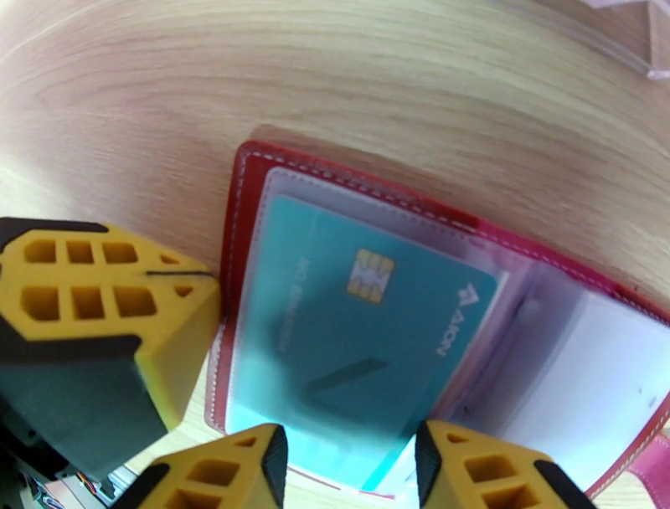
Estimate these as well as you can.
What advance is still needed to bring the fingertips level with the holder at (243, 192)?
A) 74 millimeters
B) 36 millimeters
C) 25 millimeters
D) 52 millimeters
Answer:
C) 25 millimeters
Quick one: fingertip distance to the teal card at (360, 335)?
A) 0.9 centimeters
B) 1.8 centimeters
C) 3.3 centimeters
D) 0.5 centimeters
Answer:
C) 3.3 centimeters
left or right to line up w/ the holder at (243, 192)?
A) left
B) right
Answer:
A) left
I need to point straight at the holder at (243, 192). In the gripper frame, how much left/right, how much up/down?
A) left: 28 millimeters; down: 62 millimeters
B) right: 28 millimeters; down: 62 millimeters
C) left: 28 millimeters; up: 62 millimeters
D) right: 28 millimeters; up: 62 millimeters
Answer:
C) left: 28 millimeters; up: 62 millimeters
